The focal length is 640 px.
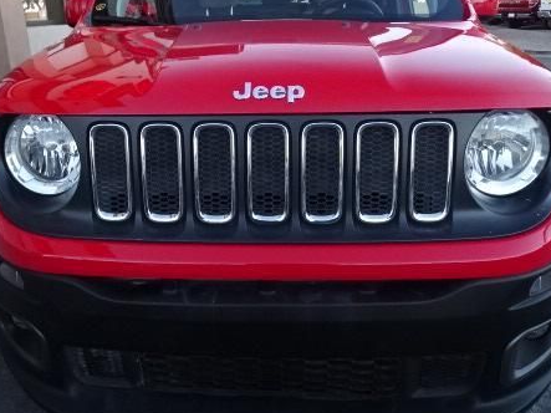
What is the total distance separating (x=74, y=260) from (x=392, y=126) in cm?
89

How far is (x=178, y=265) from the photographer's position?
1.62m

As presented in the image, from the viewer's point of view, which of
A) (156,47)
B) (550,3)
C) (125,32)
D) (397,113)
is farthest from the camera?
(550,3)

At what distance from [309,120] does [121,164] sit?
0.52 metres

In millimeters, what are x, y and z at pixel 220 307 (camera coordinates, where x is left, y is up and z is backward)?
(139, -256, -1632)

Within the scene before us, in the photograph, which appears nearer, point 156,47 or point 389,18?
point 156,47

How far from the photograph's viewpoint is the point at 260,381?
1.83 metres

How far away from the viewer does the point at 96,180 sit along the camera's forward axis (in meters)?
1.70

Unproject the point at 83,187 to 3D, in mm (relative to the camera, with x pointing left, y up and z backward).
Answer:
(521, 52, -1719)

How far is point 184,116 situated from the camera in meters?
1.63

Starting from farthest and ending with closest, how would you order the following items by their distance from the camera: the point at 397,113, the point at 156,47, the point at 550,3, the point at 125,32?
the point at 550,3 → the point at 125,32 → the point at 156,47 → the point at 397,113

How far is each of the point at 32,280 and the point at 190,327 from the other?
1.47ft

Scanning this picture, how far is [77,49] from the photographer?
2.22 meters

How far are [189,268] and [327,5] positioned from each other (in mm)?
1653

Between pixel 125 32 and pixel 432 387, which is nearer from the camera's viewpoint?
pixel 432 387

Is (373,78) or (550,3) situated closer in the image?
(373,78)

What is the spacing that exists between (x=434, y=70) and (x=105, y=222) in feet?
3.25

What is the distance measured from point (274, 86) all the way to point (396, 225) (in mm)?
482

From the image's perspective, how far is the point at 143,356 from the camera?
181cm

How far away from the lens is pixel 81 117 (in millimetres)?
1673

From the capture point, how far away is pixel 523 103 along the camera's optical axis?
1680mm

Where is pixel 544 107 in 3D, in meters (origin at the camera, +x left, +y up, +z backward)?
(-0.70, 0.26, -1.70)

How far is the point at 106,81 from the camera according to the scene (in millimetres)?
1745
